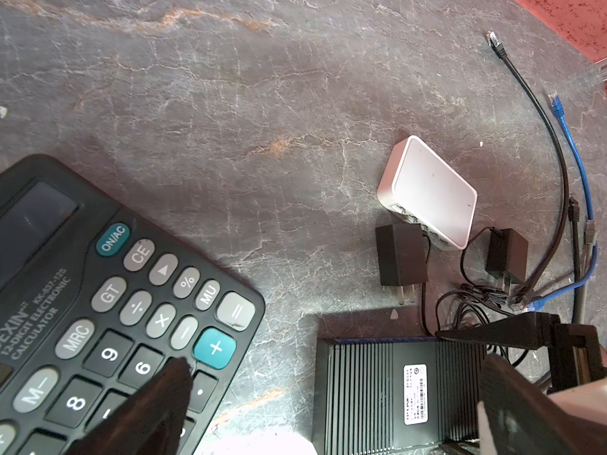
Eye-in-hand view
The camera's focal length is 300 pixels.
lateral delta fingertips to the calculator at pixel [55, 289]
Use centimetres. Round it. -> left by 13 centimetres
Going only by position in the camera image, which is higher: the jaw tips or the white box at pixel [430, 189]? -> the white box at pixel [430, 189]
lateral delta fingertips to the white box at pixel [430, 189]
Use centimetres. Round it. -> right by 9 centimetres
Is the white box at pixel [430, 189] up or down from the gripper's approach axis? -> down
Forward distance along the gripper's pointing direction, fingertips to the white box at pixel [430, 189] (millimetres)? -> 196 millimetres
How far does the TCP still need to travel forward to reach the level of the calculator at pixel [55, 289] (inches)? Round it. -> 2 inches
